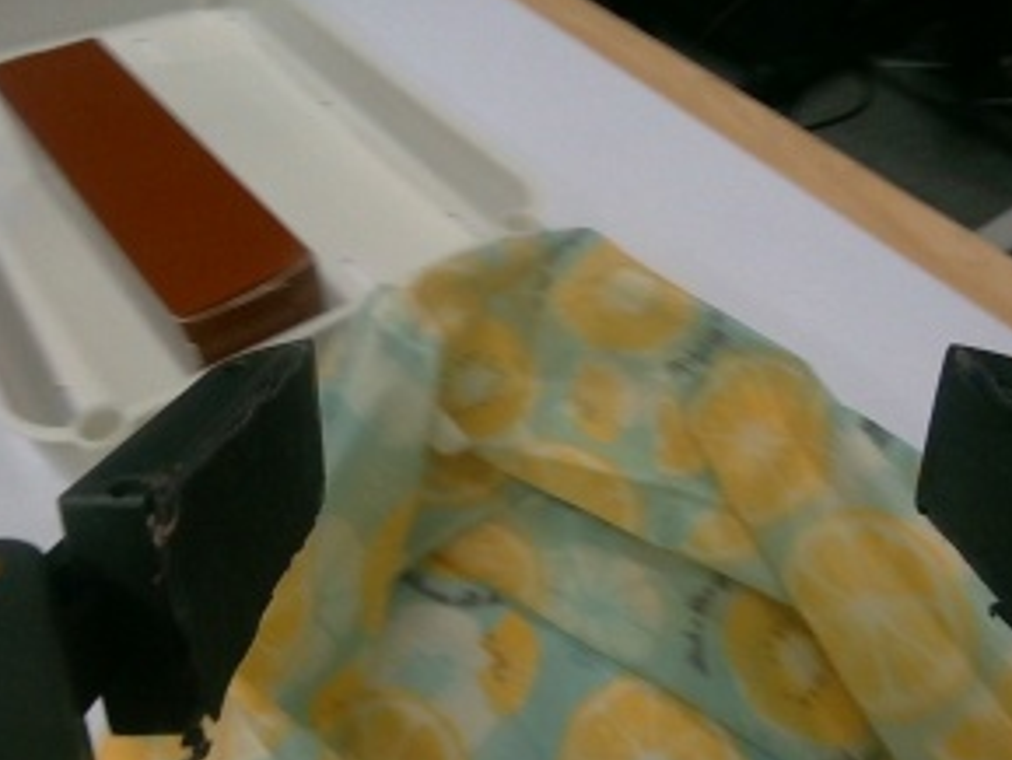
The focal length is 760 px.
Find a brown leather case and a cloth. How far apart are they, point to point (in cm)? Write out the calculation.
Brown leather case: pixel (222, 264), depth ≈ 24.5 cm
Cloth: pixel (625, 576), depth ≈ 24.1 cm
Offset across the image ≈ 16.3 cm
Depth offset = 24.5 − 24.1 = 0.4 cm
Straight-line distance = √(offset across the image² + depth offset²) = √(16.3² + 0.4²) = 16.3 cm
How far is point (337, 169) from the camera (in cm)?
37.5
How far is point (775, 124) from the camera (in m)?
0.480
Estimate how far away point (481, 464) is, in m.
0.255
